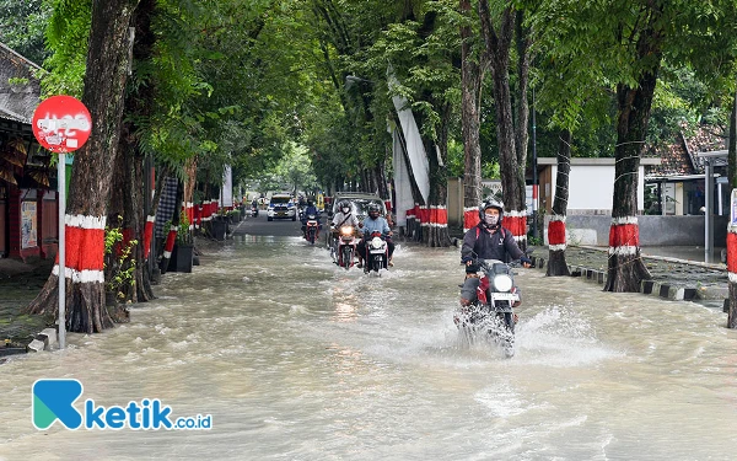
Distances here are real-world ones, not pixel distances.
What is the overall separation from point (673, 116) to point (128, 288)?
3447cm

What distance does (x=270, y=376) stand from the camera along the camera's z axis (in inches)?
376

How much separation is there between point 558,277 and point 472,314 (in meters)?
11.5

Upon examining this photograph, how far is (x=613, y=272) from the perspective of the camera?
1867cm

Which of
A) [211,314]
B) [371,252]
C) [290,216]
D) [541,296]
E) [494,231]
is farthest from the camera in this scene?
[290,216]

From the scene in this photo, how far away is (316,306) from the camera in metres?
16.0

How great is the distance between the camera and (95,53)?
43.0 feet

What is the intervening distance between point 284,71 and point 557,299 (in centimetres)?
2083

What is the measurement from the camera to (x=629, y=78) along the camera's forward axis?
680 inches

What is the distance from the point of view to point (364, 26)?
3934 centimetres

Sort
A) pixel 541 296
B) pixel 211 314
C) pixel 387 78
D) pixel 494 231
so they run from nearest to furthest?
pixel 494 231, pixel 211 314, pixel 541 296, pixel 387 78

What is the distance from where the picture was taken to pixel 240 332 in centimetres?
1293

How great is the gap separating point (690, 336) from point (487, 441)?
21.8ft

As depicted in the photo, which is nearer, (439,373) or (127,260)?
(439,373)

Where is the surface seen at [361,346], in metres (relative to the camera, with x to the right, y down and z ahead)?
(-0.08, 1.42, 11.61)

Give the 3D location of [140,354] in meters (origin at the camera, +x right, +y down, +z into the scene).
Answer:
(-2.66, 1.45, 11.01)

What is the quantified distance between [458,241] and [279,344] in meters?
24.9

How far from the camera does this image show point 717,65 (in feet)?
59.8

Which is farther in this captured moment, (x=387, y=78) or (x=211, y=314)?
(x=387, y=78)

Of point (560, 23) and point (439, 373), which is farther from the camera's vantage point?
point (560, 23)

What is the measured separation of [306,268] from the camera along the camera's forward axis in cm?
2533

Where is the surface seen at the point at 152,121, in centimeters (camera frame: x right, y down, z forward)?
(-343, -174, 1500)

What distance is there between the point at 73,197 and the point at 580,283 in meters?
11.7
